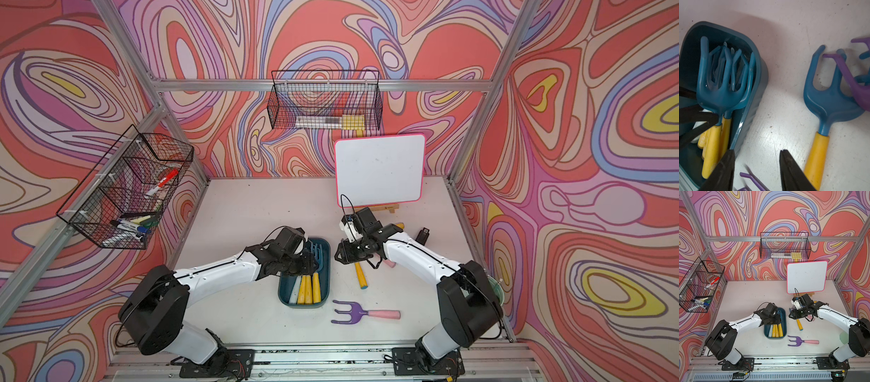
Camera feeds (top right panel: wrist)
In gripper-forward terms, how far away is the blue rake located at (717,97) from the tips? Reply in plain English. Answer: Along the tool axis, the blue rake located at (717,97) sits beyond the tool tip by 8.7 centimetres.
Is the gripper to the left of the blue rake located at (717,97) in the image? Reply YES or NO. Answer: NO.
